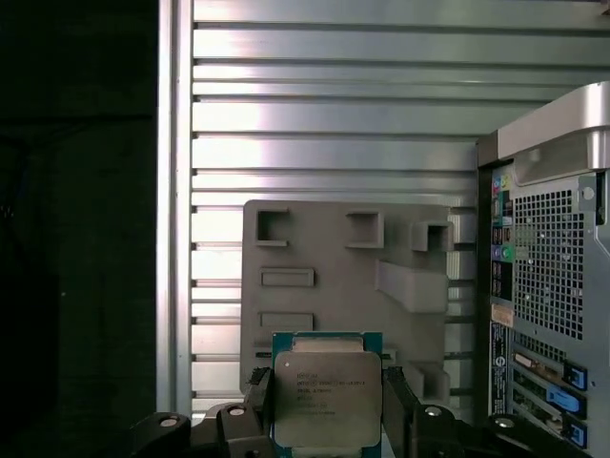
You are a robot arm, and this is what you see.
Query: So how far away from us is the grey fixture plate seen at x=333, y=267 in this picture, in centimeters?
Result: About 40.0cm.
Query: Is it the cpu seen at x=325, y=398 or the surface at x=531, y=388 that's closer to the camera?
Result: The cpu seen at x=325, y=398 is in front.
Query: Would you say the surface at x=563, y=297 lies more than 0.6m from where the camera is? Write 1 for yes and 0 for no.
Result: 0
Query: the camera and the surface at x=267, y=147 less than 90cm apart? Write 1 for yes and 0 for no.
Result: 1
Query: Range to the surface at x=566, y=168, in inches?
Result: I'd say 11.3in.
